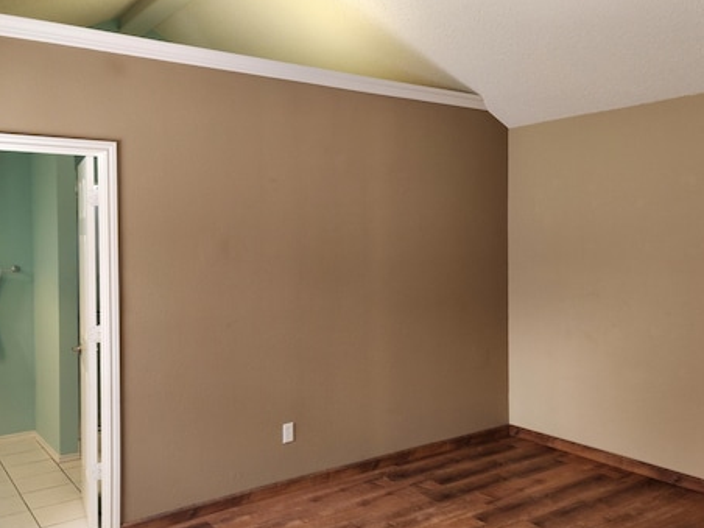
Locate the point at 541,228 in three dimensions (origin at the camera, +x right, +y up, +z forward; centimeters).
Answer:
(137, 26, 476)

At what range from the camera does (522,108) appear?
4632mm

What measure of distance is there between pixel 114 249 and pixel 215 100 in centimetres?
97

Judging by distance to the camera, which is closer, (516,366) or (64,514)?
(64,514)

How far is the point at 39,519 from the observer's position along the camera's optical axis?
11.6 feet

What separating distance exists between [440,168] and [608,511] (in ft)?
7.74

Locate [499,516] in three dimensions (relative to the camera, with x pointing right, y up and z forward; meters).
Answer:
(0.79, -1.35, 3.53)

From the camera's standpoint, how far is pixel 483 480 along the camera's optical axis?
4065 mm

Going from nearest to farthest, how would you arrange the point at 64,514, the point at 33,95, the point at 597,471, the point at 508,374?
1. the point at 33,95
2. the point at 64,514
3. the point at 597,471
4. the point at 508,374

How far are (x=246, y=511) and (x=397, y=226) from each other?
1.96 m

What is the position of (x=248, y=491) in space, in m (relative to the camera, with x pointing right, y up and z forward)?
(-0.58, -1.28, 3.71)

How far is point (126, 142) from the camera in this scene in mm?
3258

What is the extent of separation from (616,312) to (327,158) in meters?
2.12

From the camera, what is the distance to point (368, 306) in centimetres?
418

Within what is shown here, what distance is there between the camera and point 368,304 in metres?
4.18

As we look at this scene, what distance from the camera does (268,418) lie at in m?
3.77

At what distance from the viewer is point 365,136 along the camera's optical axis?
4131 millimetres

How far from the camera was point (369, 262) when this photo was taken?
418 cm

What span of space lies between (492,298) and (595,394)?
3.21ft

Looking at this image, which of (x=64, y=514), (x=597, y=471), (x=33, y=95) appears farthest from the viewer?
(x=597, y=471)

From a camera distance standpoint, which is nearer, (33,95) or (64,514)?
(33,95)

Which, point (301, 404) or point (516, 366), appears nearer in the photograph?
point (301, 404)

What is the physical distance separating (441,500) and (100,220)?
2393mm
